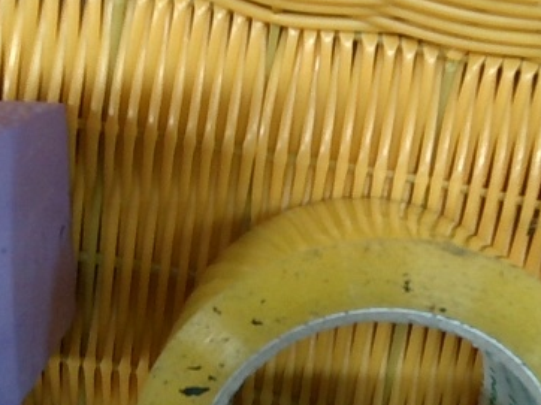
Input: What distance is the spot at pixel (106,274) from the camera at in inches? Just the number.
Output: 6.4
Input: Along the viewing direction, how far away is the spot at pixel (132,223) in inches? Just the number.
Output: 6.3
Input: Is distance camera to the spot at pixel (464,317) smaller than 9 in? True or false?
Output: true
